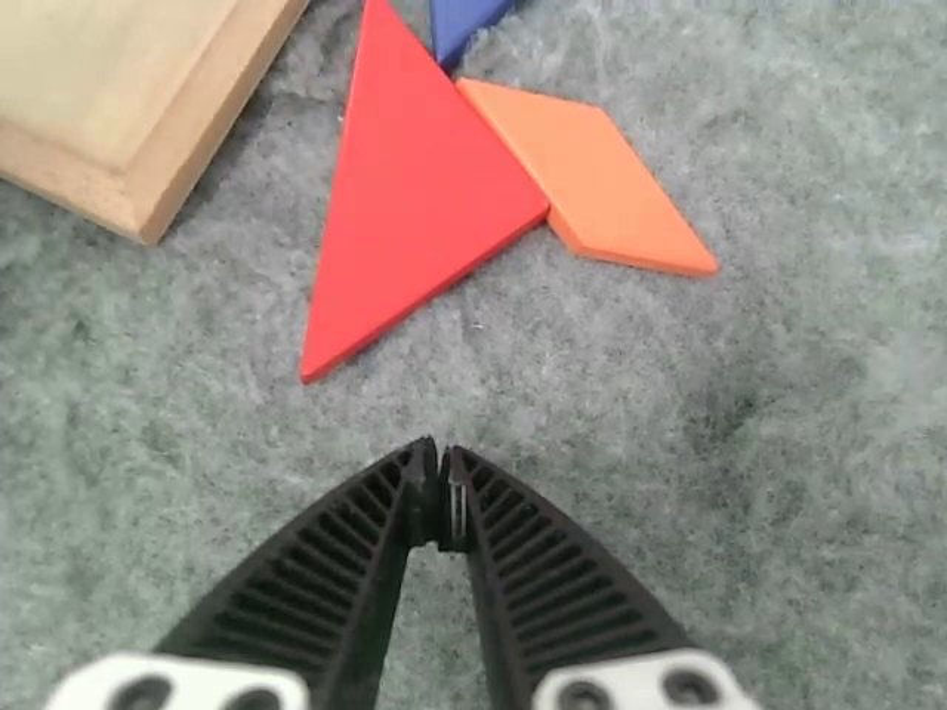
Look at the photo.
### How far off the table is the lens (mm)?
149 mm

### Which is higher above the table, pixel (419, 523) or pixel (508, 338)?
pixel (419, 523)

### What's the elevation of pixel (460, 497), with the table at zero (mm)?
29 mm

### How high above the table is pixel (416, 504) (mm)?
30 mm

